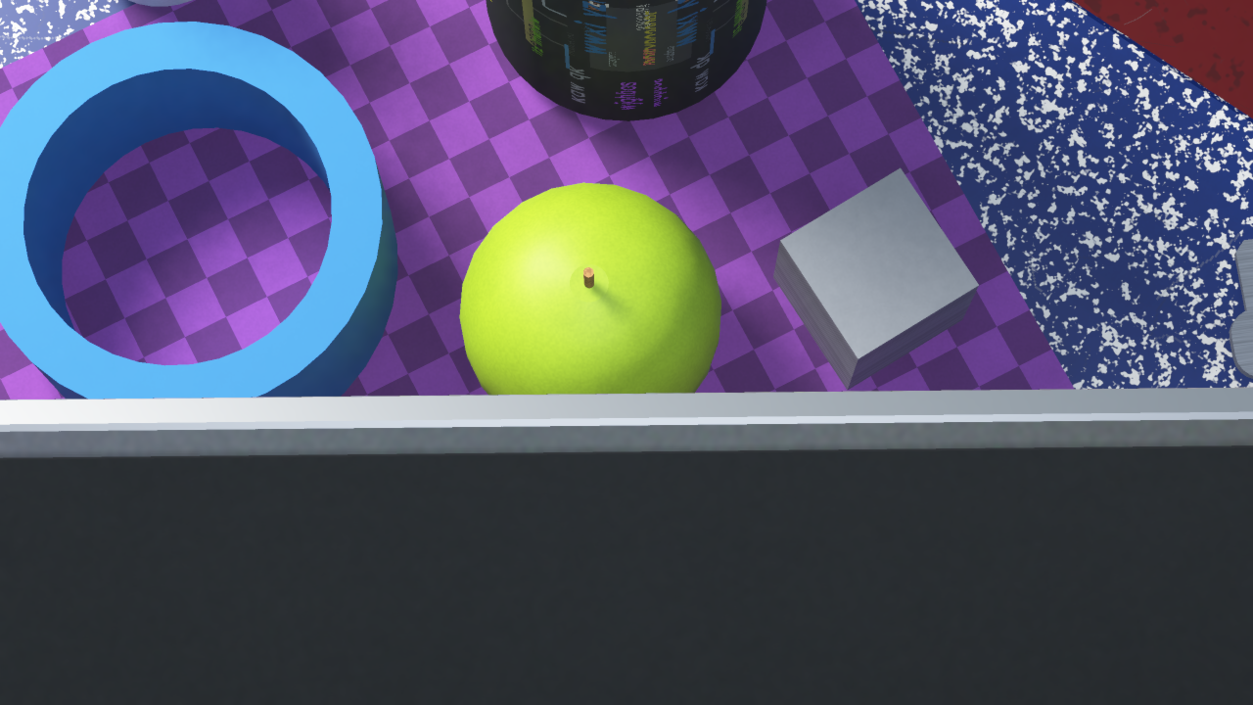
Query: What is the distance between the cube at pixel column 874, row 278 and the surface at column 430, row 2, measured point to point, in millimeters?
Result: 148mm
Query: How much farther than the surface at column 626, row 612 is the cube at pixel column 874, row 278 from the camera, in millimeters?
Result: 116mm
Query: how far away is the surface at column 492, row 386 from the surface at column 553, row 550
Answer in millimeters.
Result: 129mm
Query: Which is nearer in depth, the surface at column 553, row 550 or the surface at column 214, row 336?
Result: The surface at column 553, row 550
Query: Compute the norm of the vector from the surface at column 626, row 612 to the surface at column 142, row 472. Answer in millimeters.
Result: 106mm
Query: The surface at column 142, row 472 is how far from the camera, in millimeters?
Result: 546mm
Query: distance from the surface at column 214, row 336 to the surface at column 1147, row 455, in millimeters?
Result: 282mm
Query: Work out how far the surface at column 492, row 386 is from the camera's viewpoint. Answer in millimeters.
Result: 690mm
